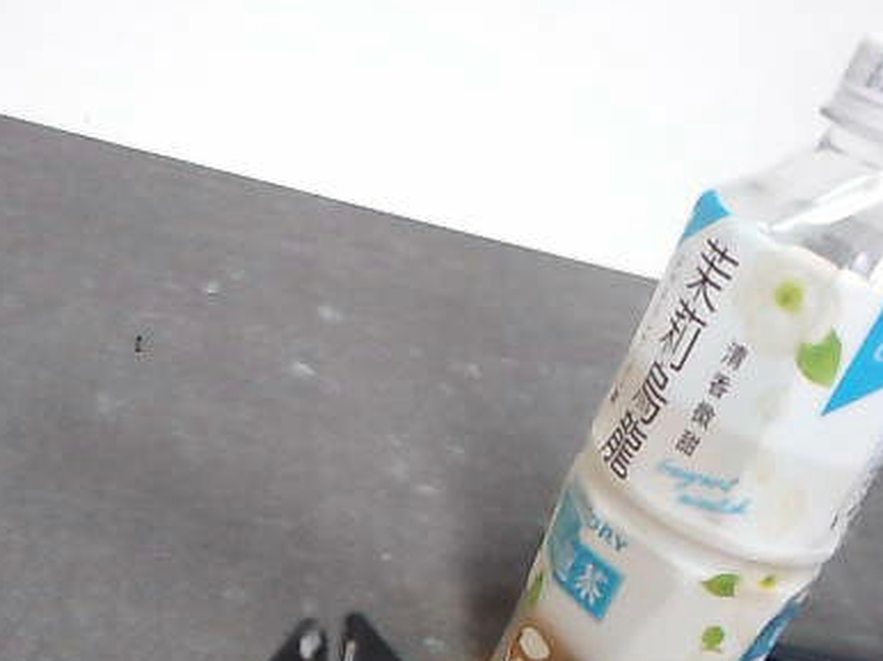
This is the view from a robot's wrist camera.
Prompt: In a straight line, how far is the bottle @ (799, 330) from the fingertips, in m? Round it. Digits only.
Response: 0.14

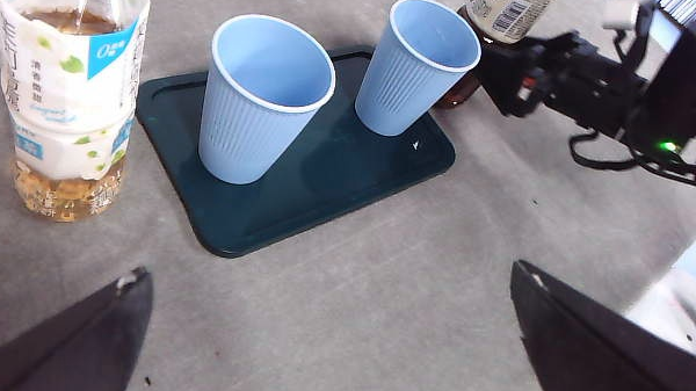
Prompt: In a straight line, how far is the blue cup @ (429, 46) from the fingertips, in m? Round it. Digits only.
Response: 0.39

